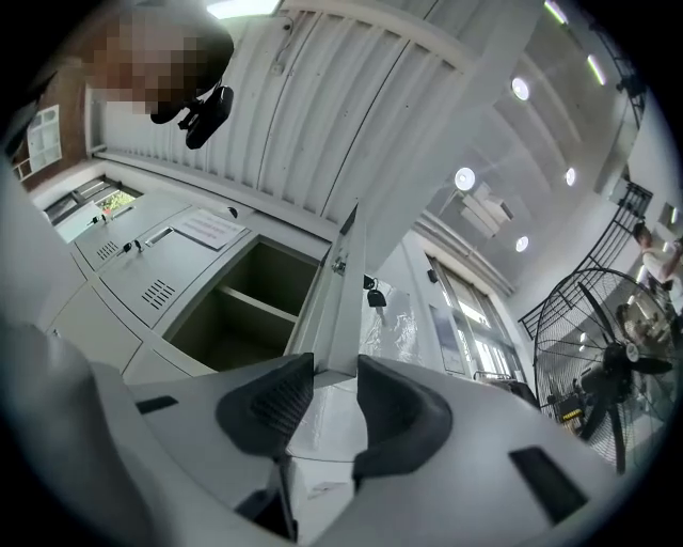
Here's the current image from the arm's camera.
Checking the point at (208, 198) against the point at (223, 327), the one with less depth is the point at (223, 327).
The direct distance between the point at (208, 198) and the point at (316, 240) works out to 1.120 m.
Of the point at (212, 170) and the point at (219, 318), the lower depth value goes to the point at (219, 318).
In the depth comparison of the point at (471, 371) and the point at (443, 152), the closer one is the point at (443, 152).
The range from the camera to the point at (316, 240) is 1.437 m.
